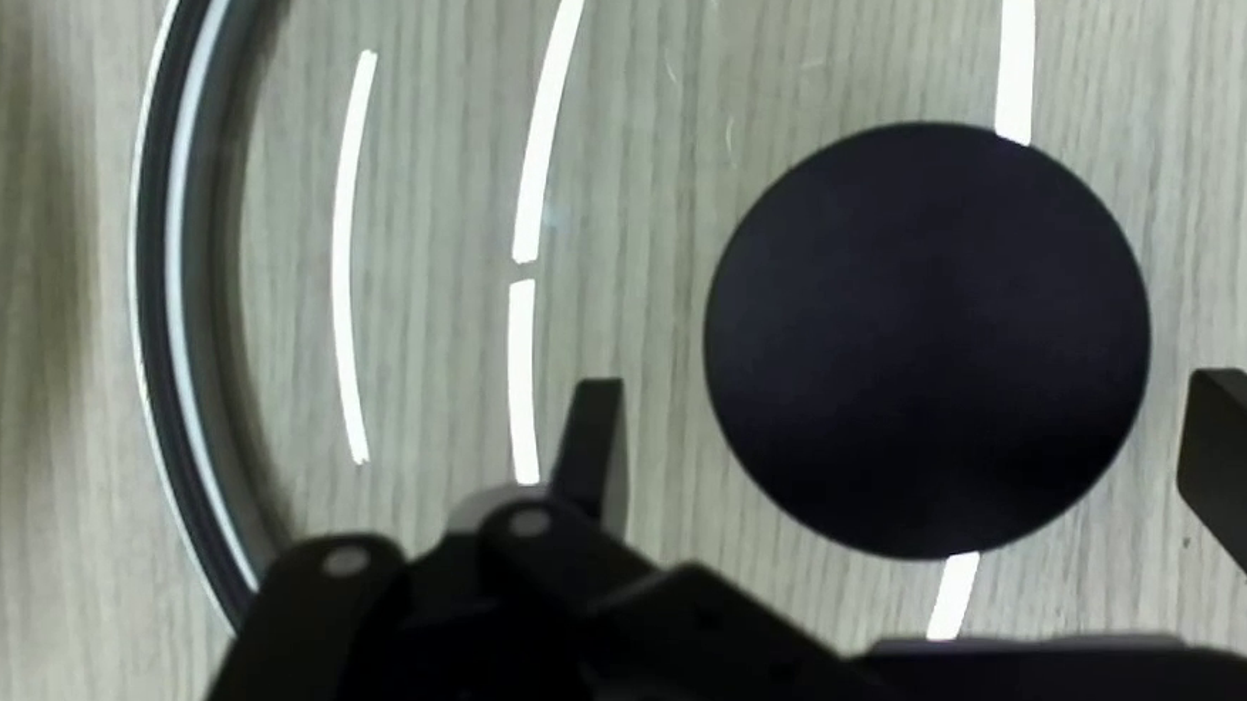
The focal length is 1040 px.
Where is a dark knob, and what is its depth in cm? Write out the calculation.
Pixel: (924, 337)
Edge pixels: (768, 187), (1090, 491)
Size in the image = sqrt((1090 - 768)^2 + (491 - 187)^2) = 443 px
Physical size: about 5.7 cm
Distance from the camera = focal length * physical size / size in the image = 1040 * 5.7 / 443 = 13.4 cm
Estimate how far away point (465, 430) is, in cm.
20.3
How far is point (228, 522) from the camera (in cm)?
19.9
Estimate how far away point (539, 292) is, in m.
0.20
